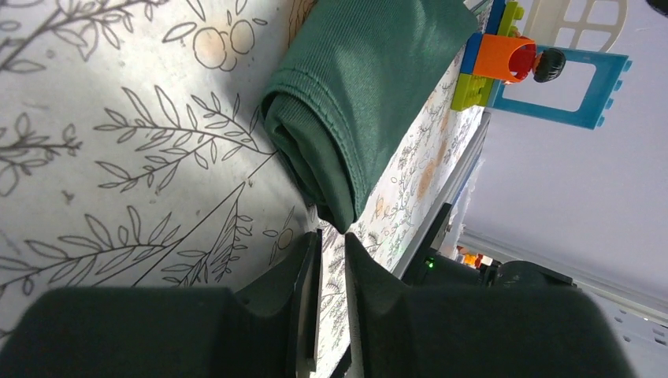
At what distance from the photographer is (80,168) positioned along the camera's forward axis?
63 mm

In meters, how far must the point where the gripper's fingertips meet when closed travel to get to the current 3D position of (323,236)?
0.014

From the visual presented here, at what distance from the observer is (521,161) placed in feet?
1.931

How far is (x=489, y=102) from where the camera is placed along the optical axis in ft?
1.122

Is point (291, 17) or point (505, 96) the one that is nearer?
point (291, 17)

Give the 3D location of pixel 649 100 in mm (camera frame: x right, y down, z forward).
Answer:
(413, -122, 442)

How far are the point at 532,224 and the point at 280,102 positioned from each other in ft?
2.292

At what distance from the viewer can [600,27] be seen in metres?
0.301

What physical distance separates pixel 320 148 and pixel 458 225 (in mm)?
613

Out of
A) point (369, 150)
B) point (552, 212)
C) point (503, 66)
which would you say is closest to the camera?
point (369, 150)

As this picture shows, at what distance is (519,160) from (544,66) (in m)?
0.345

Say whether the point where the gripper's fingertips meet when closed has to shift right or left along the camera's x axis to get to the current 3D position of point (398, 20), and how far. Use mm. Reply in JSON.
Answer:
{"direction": "right", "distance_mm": 22}

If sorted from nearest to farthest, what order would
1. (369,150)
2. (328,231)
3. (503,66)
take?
1. (369,150)
2. (328,231)
3. (503,66)

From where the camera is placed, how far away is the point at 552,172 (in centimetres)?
57.2

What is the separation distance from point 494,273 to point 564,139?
0.294 meters

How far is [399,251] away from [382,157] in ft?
0.616

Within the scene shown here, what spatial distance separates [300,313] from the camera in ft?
0.232

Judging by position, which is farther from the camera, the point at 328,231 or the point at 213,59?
the point at 328,231

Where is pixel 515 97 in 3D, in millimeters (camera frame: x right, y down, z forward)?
(279, -148, 523)

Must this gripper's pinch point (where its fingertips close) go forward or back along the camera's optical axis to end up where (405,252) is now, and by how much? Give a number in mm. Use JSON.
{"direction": "forward", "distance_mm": 200}

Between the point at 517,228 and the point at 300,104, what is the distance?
2.325ft

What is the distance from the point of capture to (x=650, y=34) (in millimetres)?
401

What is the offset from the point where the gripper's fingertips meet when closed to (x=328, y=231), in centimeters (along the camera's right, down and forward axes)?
(-0.2, 0.0, 1.7)

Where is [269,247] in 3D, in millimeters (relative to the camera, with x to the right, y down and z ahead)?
(-25, 21, 127)

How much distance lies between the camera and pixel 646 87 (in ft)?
1.428

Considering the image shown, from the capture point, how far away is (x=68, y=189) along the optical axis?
2.46 inches

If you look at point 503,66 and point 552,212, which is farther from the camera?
point 552,212
